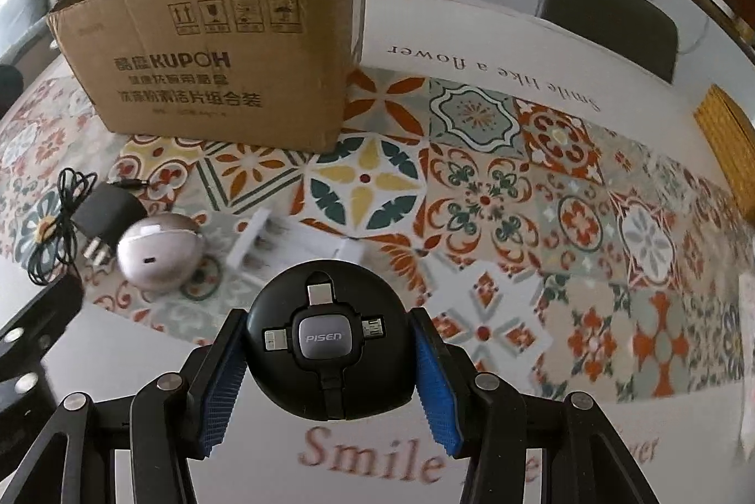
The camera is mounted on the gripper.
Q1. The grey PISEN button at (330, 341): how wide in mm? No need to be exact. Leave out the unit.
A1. 16

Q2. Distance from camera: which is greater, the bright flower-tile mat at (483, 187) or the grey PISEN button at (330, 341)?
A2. bright flower-tile mat

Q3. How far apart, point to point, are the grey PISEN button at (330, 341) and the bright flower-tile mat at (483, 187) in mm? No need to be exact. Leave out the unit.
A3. 197

